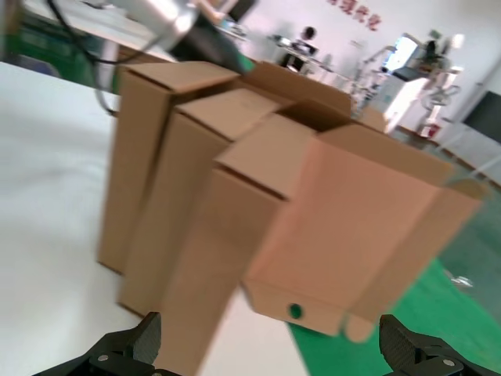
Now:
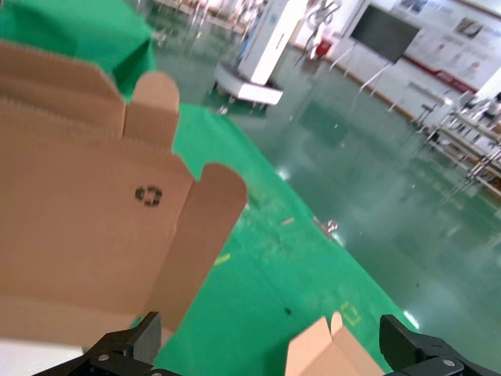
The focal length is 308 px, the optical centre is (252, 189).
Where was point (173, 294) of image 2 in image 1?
[353, 274]
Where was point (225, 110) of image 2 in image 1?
hidden
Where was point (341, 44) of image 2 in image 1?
[451, 129]
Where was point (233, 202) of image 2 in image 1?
[433, 196]
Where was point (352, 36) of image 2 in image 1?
[463, 122]
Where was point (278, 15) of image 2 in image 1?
[393, 95]
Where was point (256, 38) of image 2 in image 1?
hidden
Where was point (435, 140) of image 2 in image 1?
out of view
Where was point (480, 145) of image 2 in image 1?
out of view
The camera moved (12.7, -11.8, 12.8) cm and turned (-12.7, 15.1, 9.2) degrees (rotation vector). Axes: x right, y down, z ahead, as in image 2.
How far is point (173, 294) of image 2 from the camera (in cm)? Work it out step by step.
In image 1: (353, 274)
Lens distortion: small
Corrected for the turn = (353, 274) rotated by (12.7, -15.1, -9.2) degrees = (273, 192)
Shift in y = 192 − 294 = -102 px
Pixels from centre = 192 − 189 = 3 px
Depth = (focal length × move down − pixels from centre × move ahead) ÷ shift = (308 × (-11.8) − 3 × 12.8) ÷ (-102) = (-3634.4 − 38.4) ÷ (-102) = -3672.8 ÷ (-102) = 36.0 cm
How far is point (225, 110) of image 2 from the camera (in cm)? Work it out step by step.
In image 1: hidden, so can't triangulate
Estimated depth ≈ 282.8 cm
